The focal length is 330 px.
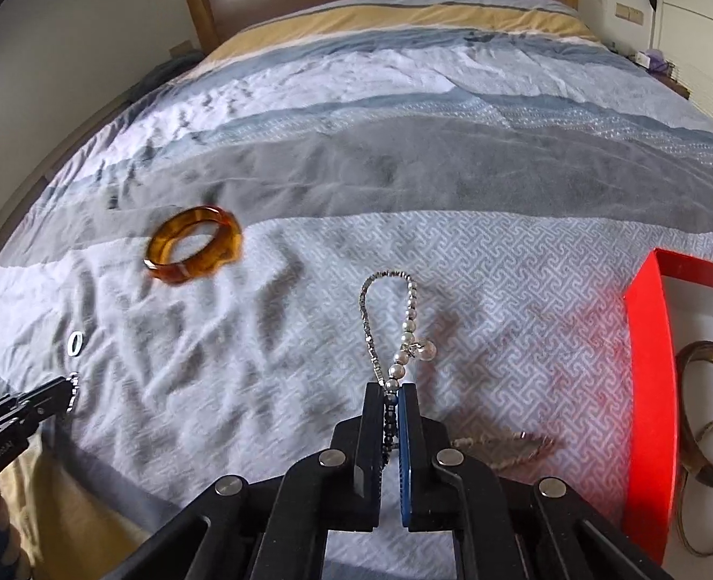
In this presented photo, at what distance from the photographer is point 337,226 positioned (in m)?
0.20

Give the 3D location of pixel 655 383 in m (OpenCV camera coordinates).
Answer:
(0.112, 0.034, 0.082)

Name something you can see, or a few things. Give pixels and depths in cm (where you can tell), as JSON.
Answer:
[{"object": "red tray", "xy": [648, 371], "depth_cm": 9.1}, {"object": "amber bangle", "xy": [192, 251]}]

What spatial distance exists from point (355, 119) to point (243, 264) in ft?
0.69

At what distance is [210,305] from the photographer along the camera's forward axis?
189 mm

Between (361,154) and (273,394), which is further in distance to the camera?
(361,154)

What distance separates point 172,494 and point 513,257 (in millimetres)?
213

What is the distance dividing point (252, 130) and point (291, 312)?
0.30 meters

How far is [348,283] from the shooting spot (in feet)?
0.57

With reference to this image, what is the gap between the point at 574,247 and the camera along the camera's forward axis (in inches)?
6.02

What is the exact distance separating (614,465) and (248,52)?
137.2 centimetres

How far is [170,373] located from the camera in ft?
0.54

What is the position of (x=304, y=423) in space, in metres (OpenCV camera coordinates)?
(-0.023, 0.056, 0.132)

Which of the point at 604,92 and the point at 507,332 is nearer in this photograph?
the point at 507,332

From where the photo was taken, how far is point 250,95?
1.646 ft

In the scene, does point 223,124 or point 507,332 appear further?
point 223,124

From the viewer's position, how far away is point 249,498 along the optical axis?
0.06m

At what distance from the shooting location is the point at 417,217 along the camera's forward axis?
191 millimetres
